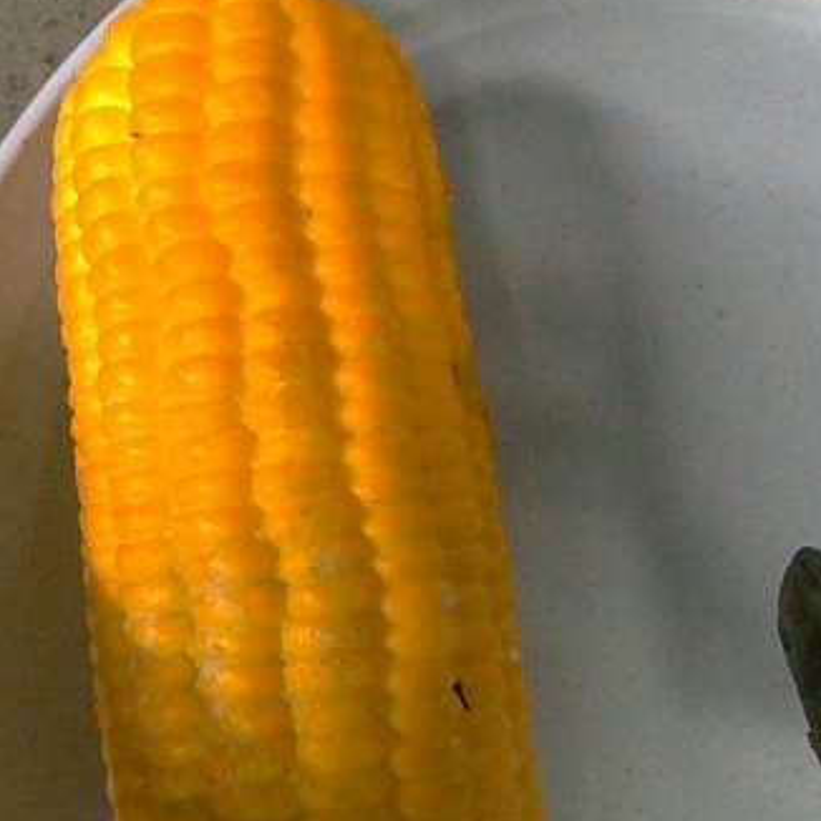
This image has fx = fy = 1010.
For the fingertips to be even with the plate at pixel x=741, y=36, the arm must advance 0.084 m.
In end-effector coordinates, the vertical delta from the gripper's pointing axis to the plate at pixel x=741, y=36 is 0.035 m up.
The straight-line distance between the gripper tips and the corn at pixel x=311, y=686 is 0.013 m.
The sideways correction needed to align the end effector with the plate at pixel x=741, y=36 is 0.064 m right.
